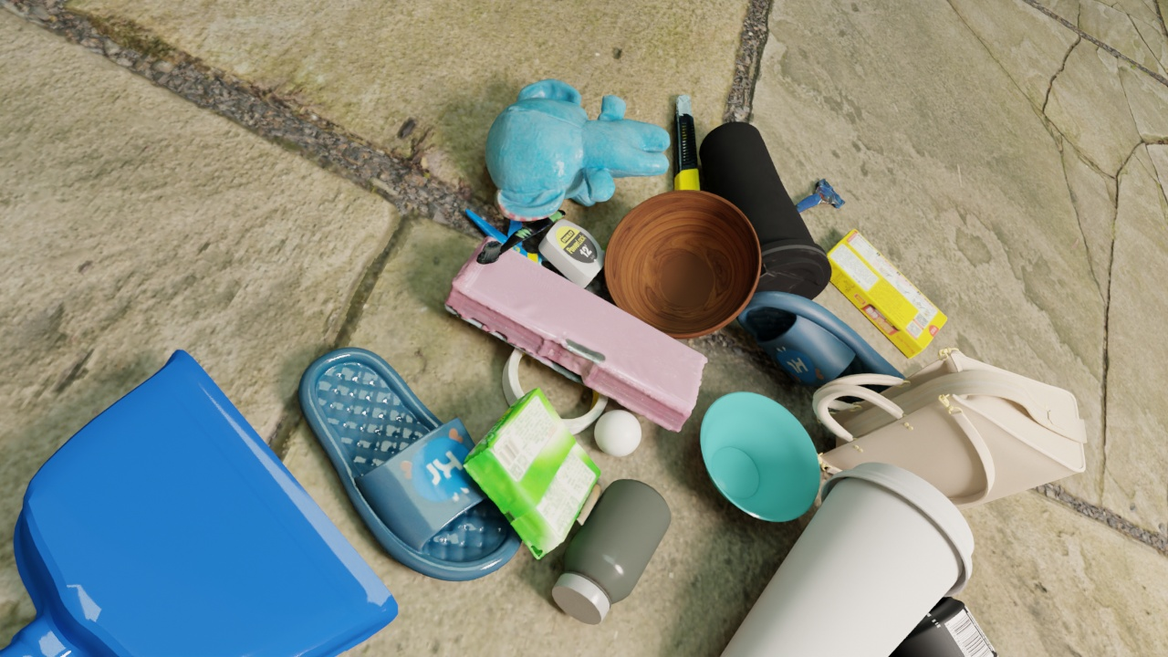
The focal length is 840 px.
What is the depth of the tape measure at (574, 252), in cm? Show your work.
Edges: (548, 230), (598, 273)
True size across the view ≈ 6.4 cm
Apparent size = √((598 − 548)² + (273 − 230)²) = 66 px
Depth = focal length × true size / apparent size = 840 × 6.4 / 66 = 81.5 cm
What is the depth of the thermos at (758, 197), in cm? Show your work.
Edges: (718, 126), (812, 298)
True size across the view ≈ 21.0 cm
Apparent size = √((812 − 718)² + (298 − 126)²) = 196 px
Depth = focal length × true size / apparent size = 840 × 21.0 / 196 = 90.0 cm
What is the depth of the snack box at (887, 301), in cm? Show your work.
Edges: (833, 246), (931, 341)
True size across the view ≈ 15.7 cm
Apparent size = √((931 − 833)² + (341 − 246)²) = 136 px
Depth = focal length × true size / apparent size = 840 × 15.7 / 136 = 97.0 cm
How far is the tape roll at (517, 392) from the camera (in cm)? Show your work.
Edges: (503, 368), (596, 420)
True size across the view ≈ 9.3 cm
Apparent size = √((596 − 503)² + (420 − 368)²) = 107 px
Depth = focal length × true size / apparent size = 840 × 9.3 / 107 = 73.0 cm
